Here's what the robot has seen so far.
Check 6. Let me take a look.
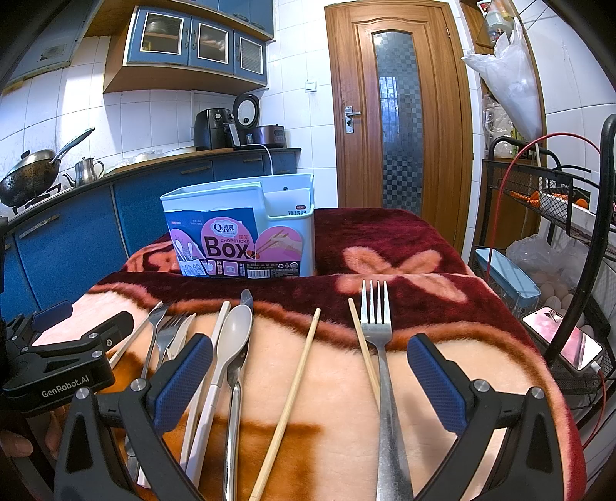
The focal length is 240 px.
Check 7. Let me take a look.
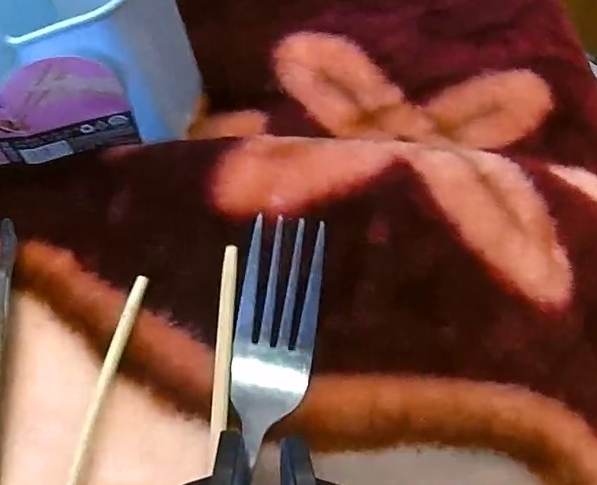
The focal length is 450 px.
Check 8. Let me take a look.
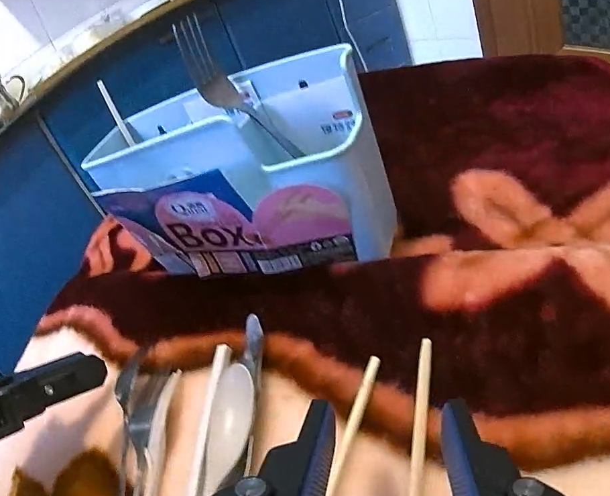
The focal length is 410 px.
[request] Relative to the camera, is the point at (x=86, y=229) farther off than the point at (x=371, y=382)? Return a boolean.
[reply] True
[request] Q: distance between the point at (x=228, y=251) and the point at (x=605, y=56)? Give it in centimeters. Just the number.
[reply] 136.6
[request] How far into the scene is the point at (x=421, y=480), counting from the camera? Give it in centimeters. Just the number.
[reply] 13.5
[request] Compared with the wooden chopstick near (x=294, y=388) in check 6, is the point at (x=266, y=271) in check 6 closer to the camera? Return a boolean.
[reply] False
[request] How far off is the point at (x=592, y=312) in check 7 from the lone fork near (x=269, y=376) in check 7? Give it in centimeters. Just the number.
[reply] 11.8
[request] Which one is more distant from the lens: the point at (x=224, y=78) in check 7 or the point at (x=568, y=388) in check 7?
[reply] point at (x=224, y=78) in check 7
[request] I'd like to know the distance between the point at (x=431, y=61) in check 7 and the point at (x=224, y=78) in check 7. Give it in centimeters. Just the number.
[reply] 10.6
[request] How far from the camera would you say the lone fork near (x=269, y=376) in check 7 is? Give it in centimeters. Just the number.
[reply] 13.2
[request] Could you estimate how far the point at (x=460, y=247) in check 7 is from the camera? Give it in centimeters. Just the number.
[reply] 15.2
